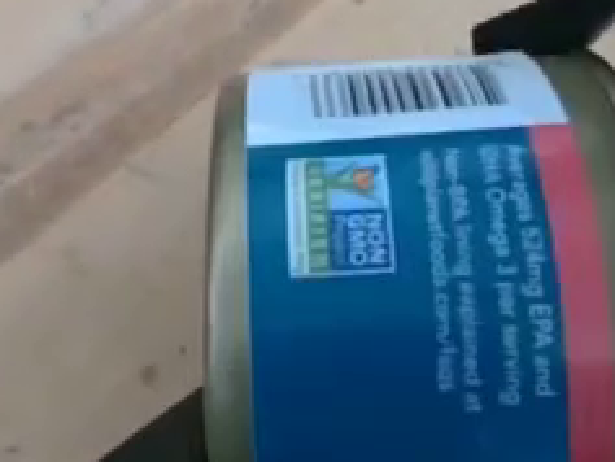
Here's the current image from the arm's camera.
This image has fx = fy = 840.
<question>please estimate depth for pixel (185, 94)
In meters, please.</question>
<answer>~0.166m</answer>
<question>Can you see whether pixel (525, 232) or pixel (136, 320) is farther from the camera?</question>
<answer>pixel (136, 320)</answer>
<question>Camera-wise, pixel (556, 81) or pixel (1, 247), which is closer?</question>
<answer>pixel (556, 81)</answer>
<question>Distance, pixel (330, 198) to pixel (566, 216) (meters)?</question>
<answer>~0.023m</answer>
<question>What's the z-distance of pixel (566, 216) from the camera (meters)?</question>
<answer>~0.081m</answer>
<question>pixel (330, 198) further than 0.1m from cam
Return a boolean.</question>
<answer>false</answer>
